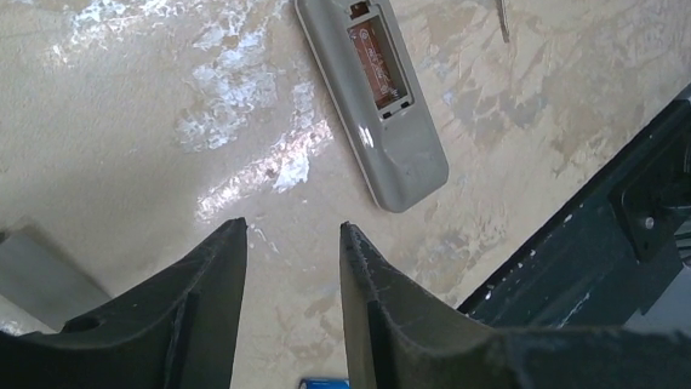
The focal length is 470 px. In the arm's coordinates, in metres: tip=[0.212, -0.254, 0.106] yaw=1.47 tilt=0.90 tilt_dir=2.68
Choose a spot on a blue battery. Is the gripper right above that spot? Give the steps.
Blue battery: at (314, 388)
Where the gripper would land: (221, 198)
Offset right in the image ≈ 0.050 m
Offset up in the image ≈ -0.107 m
Image right, in the arm's axes = (cos(yaw), sin(yaw)) = (cos(1.47), sin(1.47)) = (0.101, 0.995)
Image up, in the arm's axes = (-sin(yaw), cos(yaw)) = (-0.995, 0.101)
Move = offset right × image right + offset up × image up = 0.050 × (0.101, 0.995) + (-0.107) × (-0.995, 0.101) = (0.112, 0.039) m
New position = tip + move = (0.212, -0.254) + (0.112, 0.039) = (0.324, -0.215) m
Distance to move = √(0.112² + 0.039²) = 0.119 m
Lined up (within 0.02 m)? 0.119 ≥ 0.02, so no
